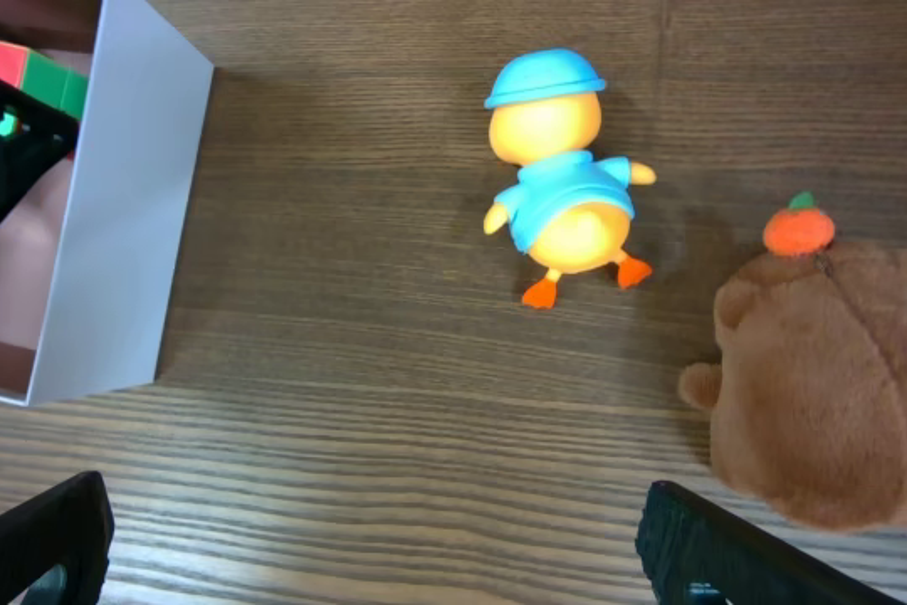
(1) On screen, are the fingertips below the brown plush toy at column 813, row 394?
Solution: Yes
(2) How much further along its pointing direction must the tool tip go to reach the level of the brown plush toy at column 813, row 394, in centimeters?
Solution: 9.3 centimeters
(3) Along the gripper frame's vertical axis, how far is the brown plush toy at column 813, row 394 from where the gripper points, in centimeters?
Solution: 4.1 centimeters down
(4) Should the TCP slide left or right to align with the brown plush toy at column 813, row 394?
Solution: Right
